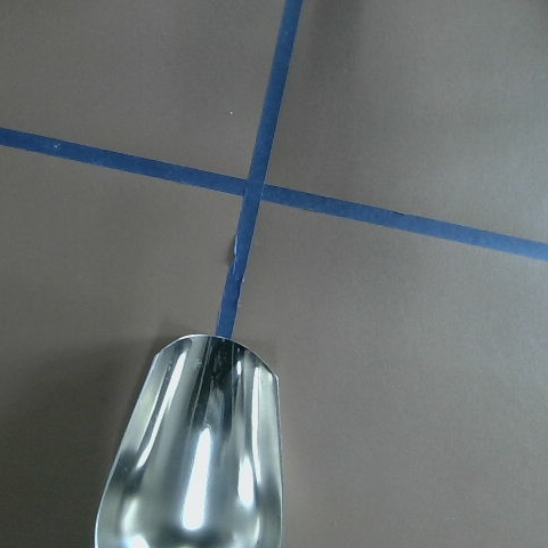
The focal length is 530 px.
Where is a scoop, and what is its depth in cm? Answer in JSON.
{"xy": [193, 482], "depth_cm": 28.5}
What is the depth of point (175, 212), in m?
0.310
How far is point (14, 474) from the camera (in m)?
0.308
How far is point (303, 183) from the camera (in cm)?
31.3
